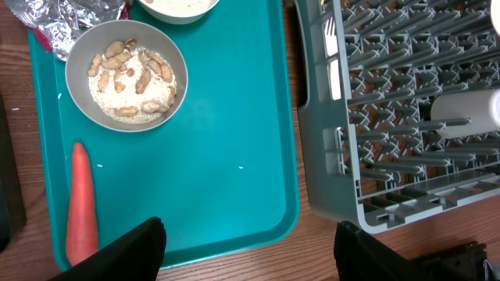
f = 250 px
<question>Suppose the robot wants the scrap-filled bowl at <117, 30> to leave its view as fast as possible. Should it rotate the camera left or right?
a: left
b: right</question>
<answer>b</answer>
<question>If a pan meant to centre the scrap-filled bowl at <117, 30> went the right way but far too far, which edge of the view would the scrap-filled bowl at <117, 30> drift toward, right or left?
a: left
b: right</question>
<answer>b</answer>
